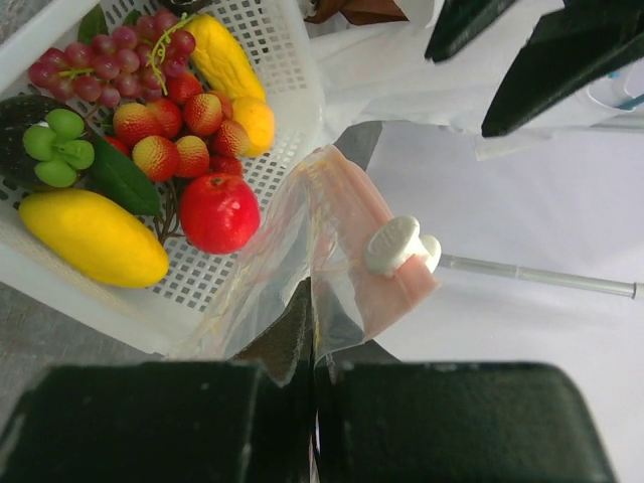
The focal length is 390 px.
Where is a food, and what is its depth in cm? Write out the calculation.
Pixel: (93, 233)
Edges: (36, 194), (158, 280)
Size in pixels = √((158 − 36)² + (280 − 194)²) = 149 px
Physical size ≈ 11.4 cm
Distance = focal length × physical size / size in pixels = 390 × 11.4 / 149 = 29.8 cm
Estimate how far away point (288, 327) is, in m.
0.10
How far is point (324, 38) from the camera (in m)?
0.46
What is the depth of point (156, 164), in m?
0.32
